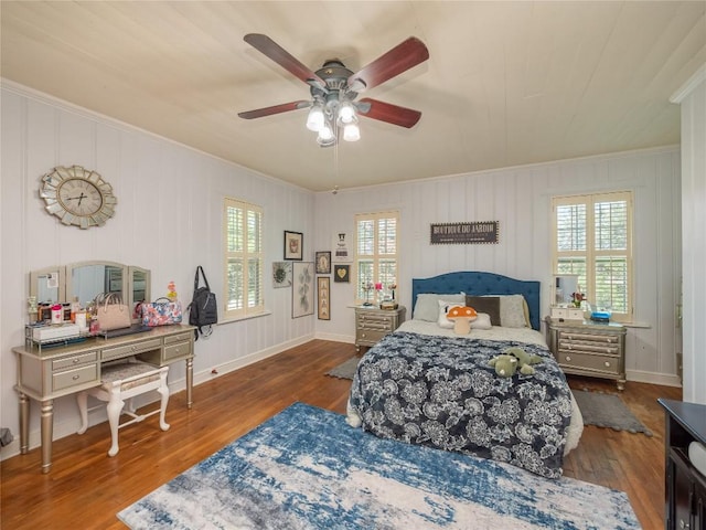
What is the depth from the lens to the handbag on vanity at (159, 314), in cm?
310.9
